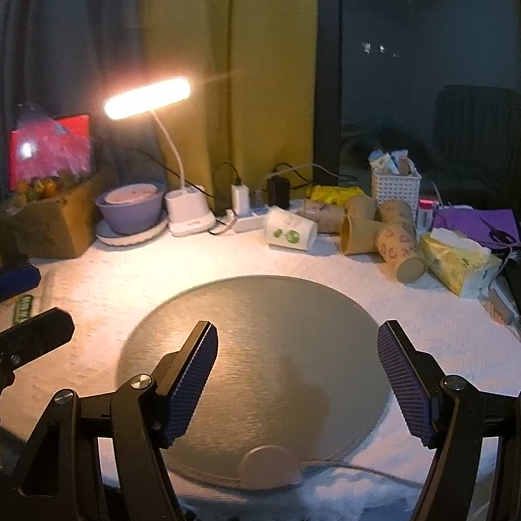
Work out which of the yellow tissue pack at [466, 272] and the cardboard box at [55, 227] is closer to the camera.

yellow tissue pack

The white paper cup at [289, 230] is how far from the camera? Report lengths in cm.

49.9

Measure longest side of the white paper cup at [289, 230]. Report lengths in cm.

9.3

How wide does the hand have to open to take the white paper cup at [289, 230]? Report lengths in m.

0.061

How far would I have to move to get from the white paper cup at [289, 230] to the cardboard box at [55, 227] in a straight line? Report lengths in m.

0.475

